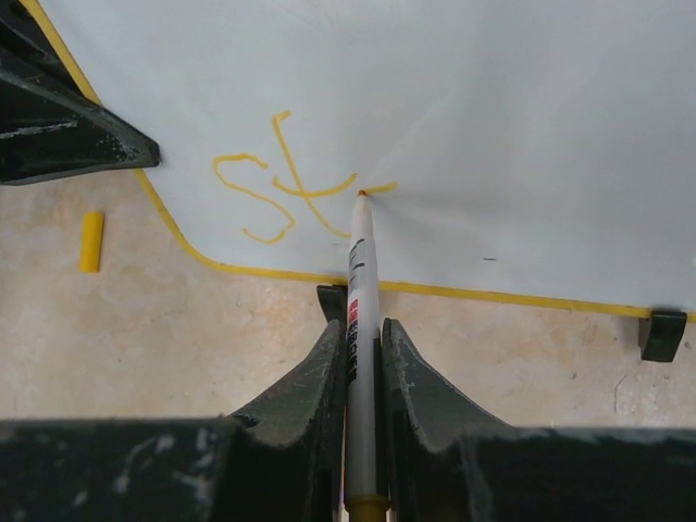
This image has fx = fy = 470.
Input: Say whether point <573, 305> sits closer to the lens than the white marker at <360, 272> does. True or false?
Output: False
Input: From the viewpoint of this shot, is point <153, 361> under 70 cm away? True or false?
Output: True
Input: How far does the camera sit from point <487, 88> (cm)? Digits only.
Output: 15
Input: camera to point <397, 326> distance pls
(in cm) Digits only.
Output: 13
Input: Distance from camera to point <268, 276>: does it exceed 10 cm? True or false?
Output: True
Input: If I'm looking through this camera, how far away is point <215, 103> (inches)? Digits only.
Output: 8
